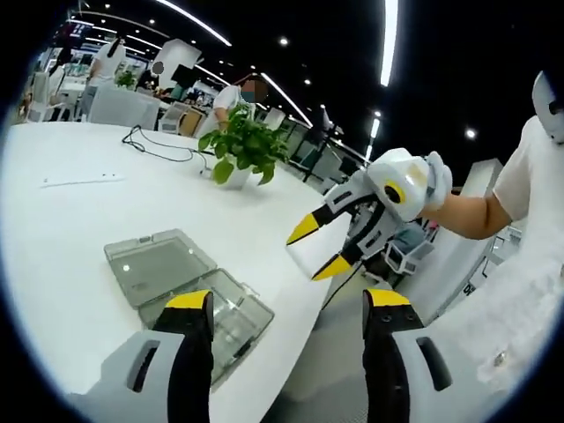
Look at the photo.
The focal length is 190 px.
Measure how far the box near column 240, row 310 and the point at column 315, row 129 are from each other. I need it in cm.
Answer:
Roughly 211 cm
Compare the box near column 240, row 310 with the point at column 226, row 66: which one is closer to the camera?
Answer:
The box near column 240, row 310
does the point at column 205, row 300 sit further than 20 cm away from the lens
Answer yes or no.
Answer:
No
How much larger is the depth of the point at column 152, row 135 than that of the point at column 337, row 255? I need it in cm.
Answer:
Roughly 54 cm
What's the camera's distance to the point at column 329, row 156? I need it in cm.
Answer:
Roughly 533 cm
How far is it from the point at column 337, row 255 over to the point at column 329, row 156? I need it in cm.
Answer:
Roughly 553 cm
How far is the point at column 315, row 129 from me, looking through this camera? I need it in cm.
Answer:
Roughly 199 cm
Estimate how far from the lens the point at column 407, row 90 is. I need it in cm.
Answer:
Roughly 221 cm
